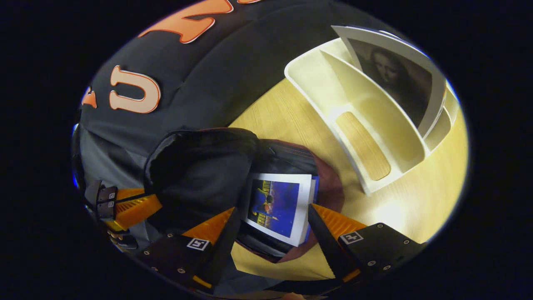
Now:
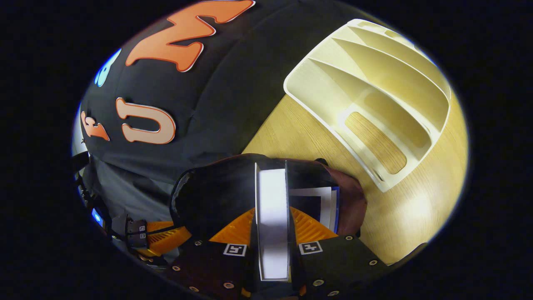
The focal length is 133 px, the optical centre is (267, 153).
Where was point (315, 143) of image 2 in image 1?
[300, 134]
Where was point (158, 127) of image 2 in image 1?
[143, 96]
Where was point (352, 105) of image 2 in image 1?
[347, 105]
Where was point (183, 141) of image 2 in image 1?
[164, 112]
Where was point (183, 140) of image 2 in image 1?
[164, 111]
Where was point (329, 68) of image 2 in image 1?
[336, 63]
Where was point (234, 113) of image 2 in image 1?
[223, 90]
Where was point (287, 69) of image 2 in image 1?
[290, 57]
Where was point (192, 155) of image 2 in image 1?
[171, 129]
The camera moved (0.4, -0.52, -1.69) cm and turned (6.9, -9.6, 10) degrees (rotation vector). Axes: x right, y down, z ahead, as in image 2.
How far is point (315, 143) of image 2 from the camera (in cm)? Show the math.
In image 1: (300, 134)
Lens distortion: small
Without the rotation = (300, 134) rotated by (-6.9, 9.6, -10) degrees = (322, 142)
Disparity in x = 322 - 315 = 7 px, too small to triangulate
Depth by eye ≈ 35.8 cm
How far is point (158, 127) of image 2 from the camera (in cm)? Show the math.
In image 1: (143, 96)
Lens distortion: too large to triangulate
Depth by eye ≈ 39.6 cm
